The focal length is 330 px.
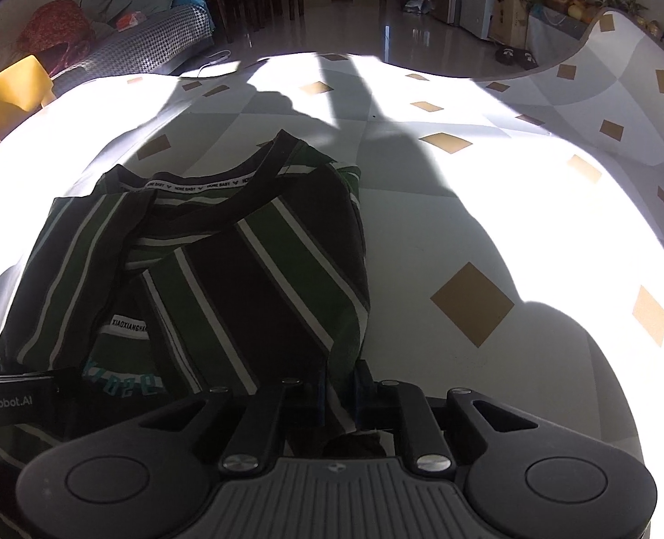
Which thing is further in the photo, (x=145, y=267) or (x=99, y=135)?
(x=99, y=135)

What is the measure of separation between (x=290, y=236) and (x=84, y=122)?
0.638 metres

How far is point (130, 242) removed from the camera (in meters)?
0.215

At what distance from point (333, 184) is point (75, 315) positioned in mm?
216

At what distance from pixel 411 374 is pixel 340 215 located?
0.362ft

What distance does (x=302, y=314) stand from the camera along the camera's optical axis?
18.5 cm

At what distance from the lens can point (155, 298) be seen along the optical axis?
19.2cm

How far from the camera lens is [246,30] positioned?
1.943m

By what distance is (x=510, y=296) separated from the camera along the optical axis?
7.55 inches

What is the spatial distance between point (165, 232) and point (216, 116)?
0.259 meters

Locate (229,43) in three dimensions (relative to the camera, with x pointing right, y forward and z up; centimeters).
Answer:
(-67.9, 172.1, 150.7)

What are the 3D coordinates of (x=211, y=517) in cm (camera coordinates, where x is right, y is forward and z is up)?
(-1.9, 3.8, -3.9)

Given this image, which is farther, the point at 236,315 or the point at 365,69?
the point at 365,69

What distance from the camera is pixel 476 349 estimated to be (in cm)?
17.2

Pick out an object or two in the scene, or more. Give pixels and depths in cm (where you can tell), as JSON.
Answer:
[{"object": "worktop", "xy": [444, 231], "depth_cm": 22.9}, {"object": "striped shirt", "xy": [228, 266], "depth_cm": 20.3}, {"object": "yellow chair", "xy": [12, 94]}]

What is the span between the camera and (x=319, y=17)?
2243 mm

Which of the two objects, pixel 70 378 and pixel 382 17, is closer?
pixel 70 378

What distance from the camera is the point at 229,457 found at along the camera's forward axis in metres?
0.055
